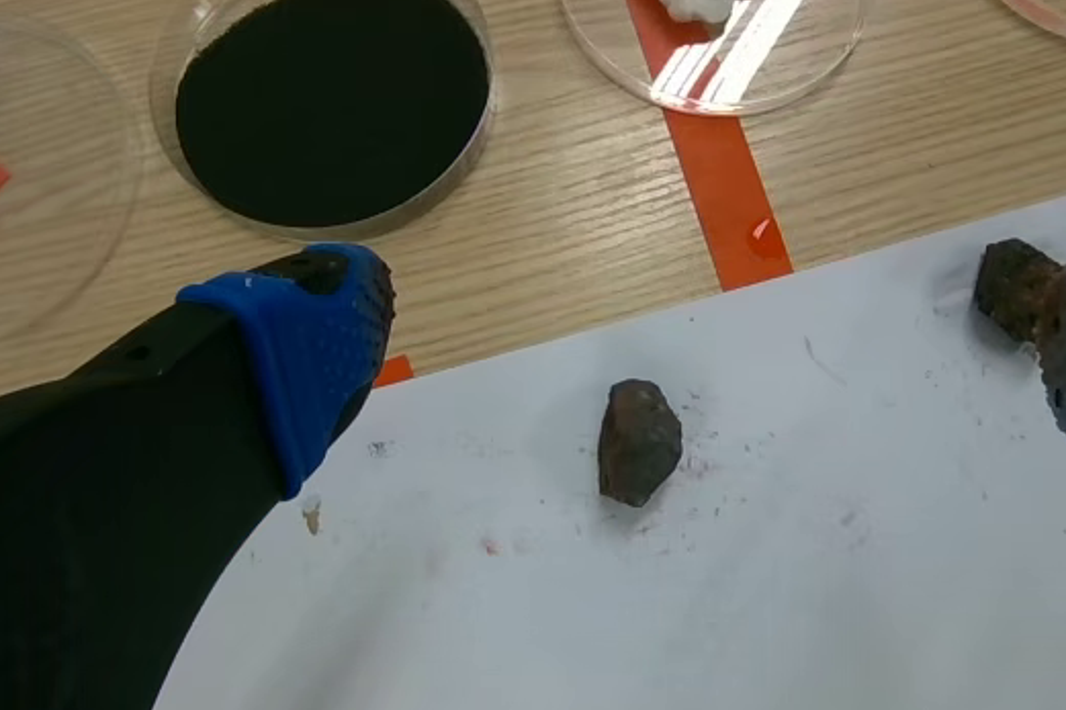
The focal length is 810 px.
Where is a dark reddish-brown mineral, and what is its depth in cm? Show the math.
Pixel: (639, 430)
Edges: (640, 381), (640, 506)
Size in the image = 506 − 381 = 125 px
Real size ≈ 2.9 cm
Distance from the camera = focal length × real size / size in the image = 810 × 2.9 / 125 = 18.8 cm
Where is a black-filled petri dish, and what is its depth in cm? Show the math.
Pixel: (324, 76)
Edges: (152, 83), (494, 83)
Size in the image = 494 − 152 = 342 px
Real size ≈ 9.3 cm
Distance from the camera = focal length × real size / size in the image = 810 × 9.3 / 342 = 22.0 cm
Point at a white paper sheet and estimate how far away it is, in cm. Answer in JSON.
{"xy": [878, 563], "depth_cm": 19.6}
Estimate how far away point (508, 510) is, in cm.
19.4
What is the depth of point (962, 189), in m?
0.23
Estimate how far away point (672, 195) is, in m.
0.22
